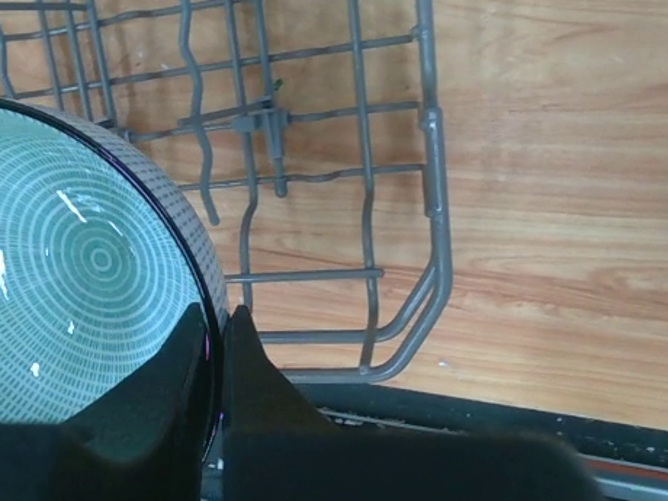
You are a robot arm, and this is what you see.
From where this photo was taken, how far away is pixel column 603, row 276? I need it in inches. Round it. Roughly 12 in.
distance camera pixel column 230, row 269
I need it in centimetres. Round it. Roughly 34 cm.
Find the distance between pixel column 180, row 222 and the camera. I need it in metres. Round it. Roughly 0.12 m.
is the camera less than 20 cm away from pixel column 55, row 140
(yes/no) Yes.
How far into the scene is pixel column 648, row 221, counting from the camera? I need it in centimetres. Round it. Roughly 30 cm.
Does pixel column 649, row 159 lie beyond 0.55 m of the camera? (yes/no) No.
